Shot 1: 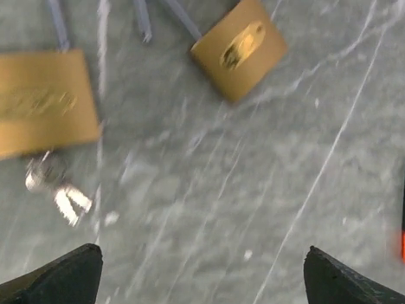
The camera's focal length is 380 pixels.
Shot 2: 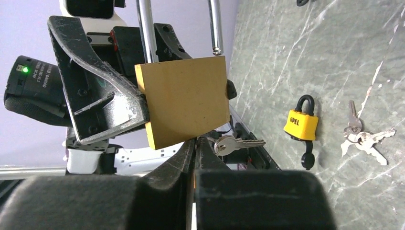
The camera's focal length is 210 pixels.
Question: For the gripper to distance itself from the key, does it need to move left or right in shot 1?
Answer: Right

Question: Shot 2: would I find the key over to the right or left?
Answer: Right

